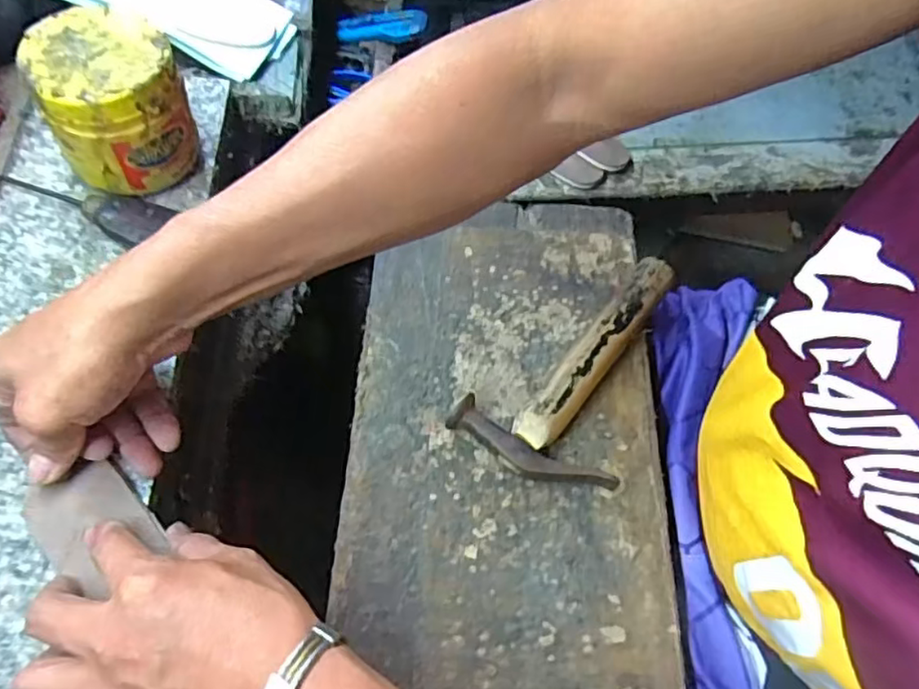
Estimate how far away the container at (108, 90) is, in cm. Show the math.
Endpoints: (71, 6), (163, 192)
Actual span: about 15.0 cm
Span in pixels = sqrt((163 - 71)^2 + (192 - 6)^2) = 208 px
Focal length: about 620 px
Depth = focal length * actual span / span in pixels = 620 * 15.0 / 208 = 44.7 cm
